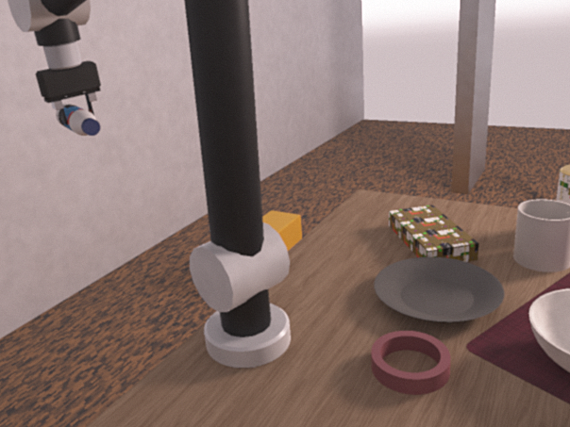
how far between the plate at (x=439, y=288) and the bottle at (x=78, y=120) 0.682 m
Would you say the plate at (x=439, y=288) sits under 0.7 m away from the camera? no
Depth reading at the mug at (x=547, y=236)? 0.904 m
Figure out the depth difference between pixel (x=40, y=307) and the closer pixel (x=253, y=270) 1.919 m
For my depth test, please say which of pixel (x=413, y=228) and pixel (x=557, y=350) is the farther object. pixel (x=413, y=228)
